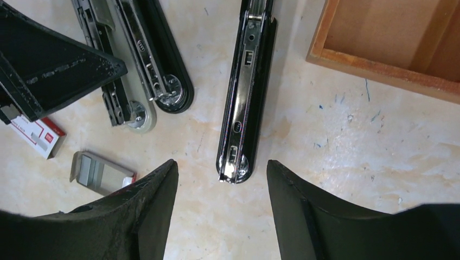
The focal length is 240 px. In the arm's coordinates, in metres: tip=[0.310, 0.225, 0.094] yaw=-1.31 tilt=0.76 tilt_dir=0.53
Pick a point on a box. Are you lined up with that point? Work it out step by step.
Box: at (40, 132)
Going straight down, the gripper lands at: (239, 147)
Offset right in the picture ≈ -0.240 m
Offset up in the picture ≈ 0.001 m
Picture right, in the arm's axes = (cos(yaw), sin(yaw)) = (cos(-1.31), sin(-1.31)) = (0.258, -0.966)
Picture up, in the arm's axes = (-sin(yaw), cos(yaw)) = (0.966, 0.258)
Move = offset right × picture right + offset up × picture up = -0.240 × (0.258, -0.966) + 0.001 × (0.966, 0.258) = (-0.061, 0.232) m
Target = tip + move = (0.310, 0.225) + (-0.061, 0.232) = (0.249, 0.457) m
Length of the move = √((-0.061)² + 0.232²) = 0.240 m
Lined up (within 0.02 m)? 0.240 ≥ 0.02, so no
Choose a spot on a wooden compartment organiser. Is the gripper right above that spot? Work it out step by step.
Wooden compartment organiser: at (387, 40)
Going straight down, the gripper lands at: (239, 147)
Offset right in the picture ≈ 0.111 m
Offset up in the picture ≈ 0.086 m
Picture right, in the arm's axes = (cos(yaw), sin(yaw)) = (cos(-1.31), sin(-1.31)) = (0.258, -0.966)
Picture up, in the arm's axes = (-sin(yaw), cos(yaw)) = (0.966, 0.258)
Move = offset right × picture right + offset up × picture up = 0.111 × (0.258, -0.966) + 0.086 × (0.966, 0.258) = (0.112, -0.085) m
Target = tip + move = (0.310, 0.225) + (0.112, -0.085) = (0.422, 0.140) m
Length of the move = √(0.112² + (-0.085)²) = 0.141 m
Lined up (within 0.02 m)? 0.141 ≥ 0.02, so no
